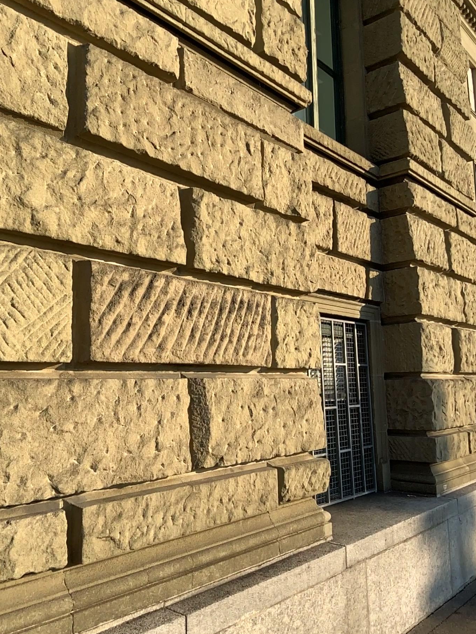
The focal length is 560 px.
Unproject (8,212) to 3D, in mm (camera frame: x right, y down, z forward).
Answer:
(-873, -398, 2117)

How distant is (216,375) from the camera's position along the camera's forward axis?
2.93 meters

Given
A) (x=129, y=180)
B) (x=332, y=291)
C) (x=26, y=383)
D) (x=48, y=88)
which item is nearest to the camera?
(x=26, y=383)

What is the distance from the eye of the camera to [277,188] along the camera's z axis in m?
3.62

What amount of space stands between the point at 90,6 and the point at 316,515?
3.01 m

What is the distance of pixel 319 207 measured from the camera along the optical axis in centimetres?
447

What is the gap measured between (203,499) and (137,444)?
51 cm

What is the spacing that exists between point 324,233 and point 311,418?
1693 mm

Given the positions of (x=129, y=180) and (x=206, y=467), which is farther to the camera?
(x=206, y=467)

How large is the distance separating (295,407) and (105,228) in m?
1.59

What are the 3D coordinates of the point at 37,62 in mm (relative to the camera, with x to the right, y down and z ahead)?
(-852, -1084, 2353)

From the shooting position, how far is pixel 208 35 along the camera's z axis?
127 inches

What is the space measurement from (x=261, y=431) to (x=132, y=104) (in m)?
1.83

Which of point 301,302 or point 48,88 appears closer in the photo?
point 48,88

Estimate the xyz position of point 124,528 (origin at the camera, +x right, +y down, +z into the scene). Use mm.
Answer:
(-477, 890, 2371)

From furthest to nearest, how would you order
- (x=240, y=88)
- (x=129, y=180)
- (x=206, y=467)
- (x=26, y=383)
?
(x=240, y=88) > (x=206, y=467) > (x=129, y=180) > (x=26, y=383)

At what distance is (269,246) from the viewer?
3.43 m

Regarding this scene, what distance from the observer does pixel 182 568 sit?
8.60 ft

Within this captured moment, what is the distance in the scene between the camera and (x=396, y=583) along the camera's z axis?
150 inches

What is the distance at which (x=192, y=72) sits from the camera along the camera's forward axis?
10.2 ft

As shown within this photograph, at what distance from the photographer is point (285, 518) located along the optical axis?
3.22 metres

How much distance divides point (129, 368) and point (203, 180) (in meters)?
1.14
